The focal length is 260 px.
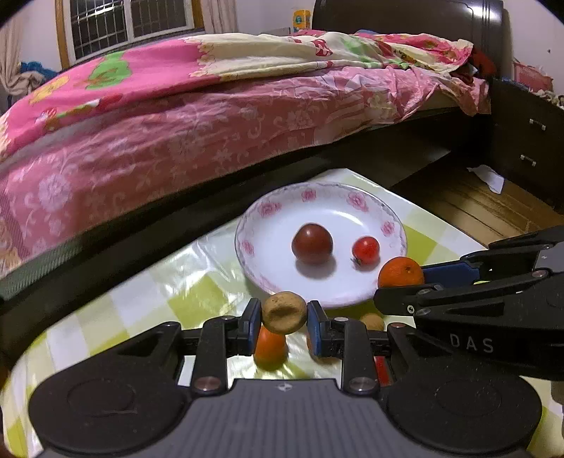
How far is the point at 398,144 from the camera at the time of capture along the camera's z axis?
0.514 metres

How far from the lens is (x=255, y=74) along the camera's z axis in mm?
303

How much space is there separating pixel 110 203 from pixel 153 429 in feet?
0.882

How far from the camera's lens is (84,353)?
20.3 centimetres

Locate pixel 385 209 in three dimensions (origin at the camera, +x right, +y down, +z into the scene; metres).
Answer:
(0.118, -0.040, 0.292)

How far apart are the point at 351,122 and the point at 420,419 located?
441mm

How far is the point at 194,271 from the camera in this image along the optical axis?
0.929ft

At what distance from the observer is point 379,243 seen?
26.4 cm

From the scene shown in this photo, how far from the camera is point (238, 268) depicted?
286 mm

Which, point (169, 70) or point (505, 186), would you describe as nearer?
point (169, 70)

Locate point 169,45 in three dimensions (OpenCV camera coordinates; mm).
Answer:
(-172, -295, 279)

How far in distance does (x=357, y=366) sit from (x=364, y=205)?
26.8 centimetres

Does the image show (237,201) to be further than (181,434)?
Yes

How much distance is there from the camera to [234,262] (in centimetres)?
29.2

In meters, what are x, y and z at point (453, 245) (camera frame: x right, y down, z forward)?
(0.214, 0.002, 0.282)

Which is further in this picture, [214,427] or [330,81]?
[330,81]

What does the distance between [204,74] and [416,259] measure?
1.156 feet

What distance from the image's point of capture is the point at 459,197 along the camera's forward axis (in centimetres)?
84.2

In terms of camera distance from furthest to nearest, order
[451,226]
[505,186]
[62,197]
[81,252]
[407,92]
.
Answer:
[505,186]
[407,92]
[451,226]
[81,252]
[62,197]

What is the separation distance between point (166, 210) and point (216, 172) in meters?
0.078

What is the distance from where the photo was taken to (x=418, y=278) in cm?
15.2

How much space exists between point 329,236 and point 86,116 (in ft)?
1.013

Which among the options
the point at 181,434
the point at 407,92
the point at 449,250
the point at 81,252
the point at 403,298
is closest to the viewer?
the point at 181,434
